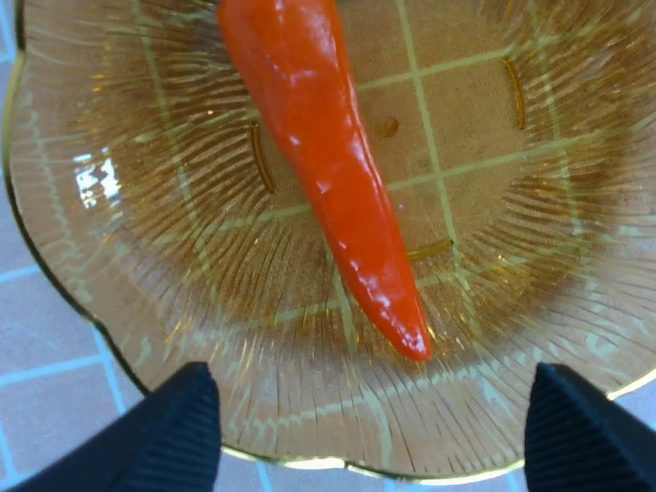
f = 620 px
Checking the point at column 22, row 361 against the point at column 125, row 436, the farther from the camera turns out to be the point at column 22, row 361.
The amber plate near column 603, row 240 is at a depth of twenty-three centimetres.
From the lens, the point at column 91, row 245 is about twenty-one centimetres away.
From the point at column 125, row 436 to the amber plate near column 603, row 240 it is twenty centimetres.
